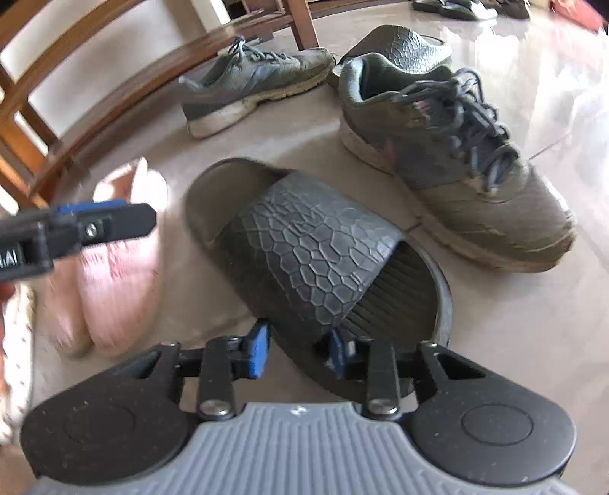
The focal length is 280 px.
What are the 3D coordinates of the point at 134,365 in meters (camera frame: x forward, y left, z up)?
(0.068, 0.049, -0.032)

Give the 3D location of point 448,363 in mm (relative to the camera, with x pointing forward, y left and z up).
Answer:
(74, -45, -33)

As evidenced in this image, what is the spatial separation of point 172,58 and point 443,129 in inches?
21.15

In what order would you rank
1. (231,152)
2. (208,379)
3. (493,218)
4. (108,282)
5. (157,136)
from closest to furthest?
1. (208,379)
2. (493,218)
3. (108,282)
4. (231,152)
5. (157,136)

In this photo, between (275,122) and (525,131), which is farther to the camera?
(275,122)

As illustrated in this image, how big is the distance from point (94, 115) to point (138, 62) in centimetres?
33.4

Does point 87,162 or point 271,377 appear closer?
point 271,377

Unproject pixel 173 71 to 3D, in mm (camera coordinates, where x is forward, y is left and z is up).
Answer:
(378, 223, 322)

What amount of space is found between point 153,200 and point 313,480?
32.7 centimetres

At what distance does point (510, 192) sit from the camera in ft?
0.51

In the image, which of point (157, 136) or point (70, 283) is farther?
point (157, 136)

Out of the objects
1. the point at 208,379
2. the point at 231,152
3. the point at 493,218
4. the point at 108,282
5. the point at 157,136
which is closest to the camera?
the point at 208,379

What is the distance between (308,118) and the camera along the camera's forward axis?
32.9 centimetres

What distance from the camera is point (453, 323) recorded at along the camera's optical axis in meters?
0.17

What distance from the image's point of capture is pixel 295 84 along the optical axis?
360mm

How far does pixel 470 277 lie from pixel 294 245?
0.458 ft

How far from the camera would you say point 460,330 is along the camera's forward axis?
0.552ft

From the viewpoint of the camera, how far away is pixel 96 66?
514 millimetres

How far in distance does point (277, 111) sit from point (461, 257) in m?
0.30

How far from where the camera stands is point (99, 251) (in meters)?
0.23

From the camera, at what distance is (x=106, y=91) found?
590mm

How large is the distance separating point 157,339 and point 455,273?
10.06 inches

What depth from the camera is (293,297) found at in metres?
0.12
